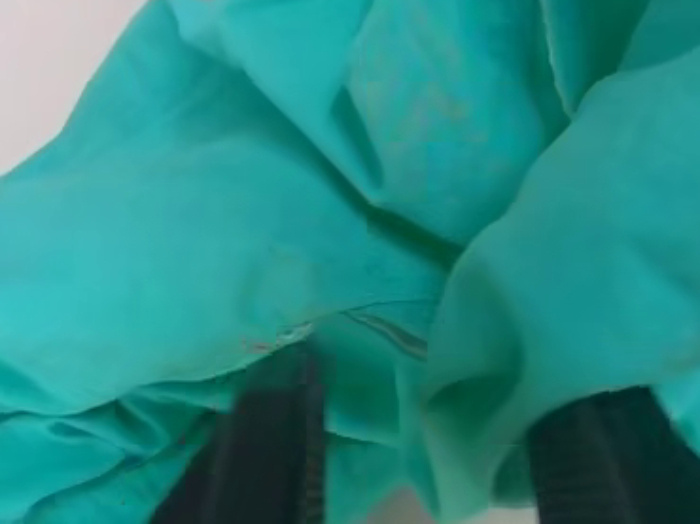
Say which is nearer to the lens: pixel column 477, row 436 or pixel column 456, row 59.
pixel column 477, row 436

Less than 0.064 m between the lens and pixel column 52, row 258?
no

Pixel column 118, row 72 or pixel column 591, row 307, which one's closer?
pixel column 591, row 307

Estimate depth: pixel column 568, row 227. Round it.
0.07 m

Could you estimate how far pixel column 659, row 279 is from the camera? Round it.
0.07 m

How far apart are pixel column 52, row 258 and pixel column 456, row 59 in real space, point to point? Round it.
0.07 m

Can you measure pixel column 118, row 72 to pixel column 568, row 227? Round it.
0.11 m

